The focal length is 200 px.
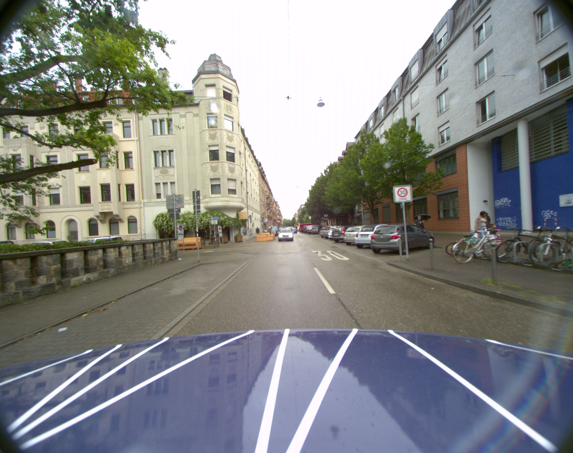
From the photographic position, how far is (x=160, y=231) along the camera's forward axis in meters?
23.1

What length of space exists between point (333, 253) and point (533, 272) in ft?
24.8

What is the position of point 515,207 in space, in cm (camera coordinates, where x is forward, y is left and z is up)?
(1322, -1496, 138)

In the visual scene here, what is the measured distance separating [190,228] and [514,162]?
27.0 metres

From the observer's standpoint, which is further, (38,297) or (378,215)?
(378,215)

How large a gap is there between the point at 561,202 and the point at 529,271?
984cm

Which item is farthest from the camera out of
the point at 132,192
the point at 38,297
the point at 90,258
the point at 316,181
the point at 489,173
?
the point at 316,181

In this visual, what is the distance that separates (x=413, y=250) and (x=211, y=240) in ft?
62.8

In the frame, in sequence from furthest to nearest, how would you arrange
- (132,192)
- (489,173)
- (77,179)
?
(132,192)
(77,179)
(489,173)

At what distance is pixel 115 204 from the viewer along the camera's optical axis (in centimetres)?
2188

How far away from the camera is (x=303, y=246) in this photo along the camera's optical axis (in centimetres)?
1689

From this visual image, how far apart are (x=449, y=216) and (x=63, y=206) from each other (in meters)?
39.8

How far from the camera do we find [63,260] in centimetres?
540

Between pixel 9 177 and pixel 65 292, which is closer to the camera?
pixel 65 292

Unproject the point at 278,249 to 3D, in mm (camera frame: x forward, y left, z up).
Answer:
(15206, 691, -1590)

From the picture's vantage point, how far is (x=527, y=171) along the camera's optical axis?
11.9m

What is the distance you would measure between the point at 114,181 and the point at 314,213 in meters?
36.1

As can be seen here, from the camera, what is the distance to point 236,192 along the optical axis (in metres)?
23.0

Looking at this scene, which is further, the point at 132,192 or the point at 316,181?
the point at 316,181

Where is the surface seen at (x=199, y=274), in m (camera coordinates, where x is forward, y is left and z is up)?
(7.70, 3.35, -1.73)

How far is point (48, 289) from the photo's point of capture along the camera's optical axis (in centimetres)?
499

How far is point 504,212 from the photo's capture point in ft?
46.3

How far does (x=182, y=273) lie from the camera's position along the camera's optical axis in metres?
7.74
